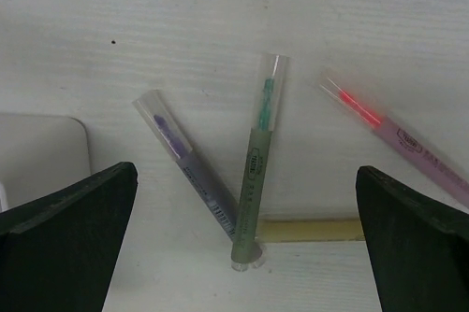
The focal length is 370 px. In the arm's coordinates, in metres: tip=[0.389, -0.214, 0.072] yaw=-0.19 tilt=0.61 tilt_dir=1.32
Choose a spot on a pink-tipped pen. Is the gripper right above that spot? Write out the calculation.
Pink-tipped pen: pixel (402, 145)
Spot straight below the gripper: (243, 136)
Error right in the picture ~ 0.084 m
Error up in the picture ~ -0.003 m
Picture right, in the arm's axes = (cos(yaw), sin(yaw)) = (cos(-0.19), sin(-0.19)) = (0.982, -0.189)
Picture up, in the arm's axes = (-sin(yaw), cos(yaw)) = (0.189, 0.982)
Move = error right * picture right + error up * picture up = 0.084 * (0.982, -0.189) + (-0.003) * (0.189, 0.982) = (0.082, -0.019) m
Goal = tip + move = (0.389, -0.214) + (0.082, -0.019) = (0.471, -0.233) m
Distance to move = sqrt(0.082**2 + (-0.019)**2) = 0.084 m
Lined up (within 0.02 m)? 0.084 >= 0.02, so no
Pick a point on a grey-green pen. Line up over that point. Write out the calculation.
Grey-green pen: pixel (255, 176)
Spot straight below the gripper: (243, 136)
Error right in the picture ~ 0.006 m
Error up in the picture ~ -0.020 m
Picture right, in the arm's axes = (cos(yaw), sin(yaw)) = (cos(-0.19), sin(-0.19)) = (0.982, -0.189)
Picture up, in the arm's axes = (-sin(yaw), cos(yaw)) = (0.189, 0.982)
Move = error right * picture right + error up * picture up = 0.006 * (0.982, -0.189) + (-0.020) * (0.189, 0.982) = (0.002, -0.021) m
Goal = tip + move = (0.389, -0.214) + (0.002, -0.021) = (0.391, -0.235) m
Distance to move = sqrt(0.002**2 + (-0.021)**2) = 0.021 m
Already lined up (within 0.02 m)? 0.021 >= 0.02, so no
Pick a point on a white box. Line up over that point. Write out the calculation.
White box: pixel (27, 148)
Spot straight below the gripper: (243, 136)
Error right in the picture ~ -0.090 m
Error up in the picture ~ 0.008 m (measured parallel to the ground, though from here the point appears below the landing spot)
Picture right, in the arm's axes = (cos(yaw), sin(yaw)) = (cos(-0.19), sin(-0.19)) = (0.982, -0.189)
Picture up, in the arm's axes = (-sin(yaw), cos(yaw)) = (0.189, 0.982)
Move = error right * picture right + error up * picture up = -0.090 * (0.982, -0.189) + 0.008 * (0.189, 0.982) = (-0.087, 0.025) m
Goal = tip + move = (0.389, -0.214) + (-0.087, 0.025) = (0.302, -0.189) m
Distance to move = sqrt((-0.087)**2 + 0.025**2) = 0.091 m
Already lined up (within 0.02 m)? 0.091 >= 0.02, so no
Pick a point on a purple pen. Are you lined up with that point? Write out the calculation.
Purple pen: pixel (184, 162)
Spot straight below the gripper: (243, 136)
Error right in the picture ~ -0.032 m
Error up in the picture ~ -0.013 m
Picture right, in the arm's axes = (cos(yaw), sin(yaw)) = (cos(-0.19), sin(-0.19)) = (0.982, -0.189)
Picture up, in the arm's axes = (-sin(yaw), cos(yaw)) = (0.189, 0.982)
Move = error right * picture right + error up * picture up = -0.032 * (0.982, -0.189) + (-0.013) * (0.189, 0.982) = (-0.034, -0.007) m
Goal = tip + move = (0.389, -0.214) + (-0.034, -0.007) = (0.355, -0.221) m
Distance to move = sqrt((-0.034)**2 + (-0.007)**2) = 0.035 m
Lined up (within 0.02 m)? 0.035 >= 0.02, so no
